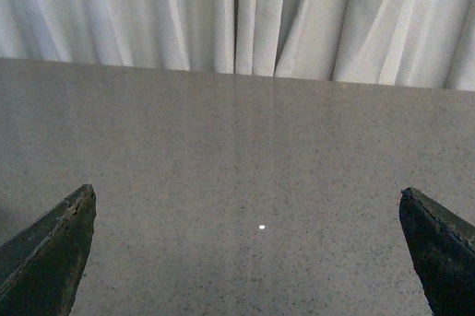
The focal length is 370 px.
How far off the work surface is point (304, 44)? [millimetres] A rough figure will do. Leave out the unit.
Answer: 64
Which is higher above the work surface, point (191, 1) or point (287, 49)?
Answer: point (191, 1)
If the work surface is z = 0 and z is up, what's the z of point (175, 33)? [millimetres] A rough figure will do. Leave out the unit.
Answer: 72
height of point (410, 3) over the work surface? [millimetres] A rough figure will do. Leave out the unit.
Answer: 147
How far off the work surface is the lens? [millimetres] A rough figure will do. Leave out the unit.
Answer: 309
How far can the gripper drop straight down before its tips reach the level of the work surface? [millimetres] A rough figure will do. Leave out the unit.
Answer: 235
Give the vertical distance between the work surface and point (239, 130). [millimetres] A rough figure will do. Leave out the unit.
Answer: 0
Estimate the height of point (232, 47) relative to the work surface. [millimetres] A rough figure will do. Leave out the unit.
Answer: 54
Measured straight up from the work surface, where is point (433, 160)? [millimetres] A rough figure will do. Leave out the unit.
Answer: 0
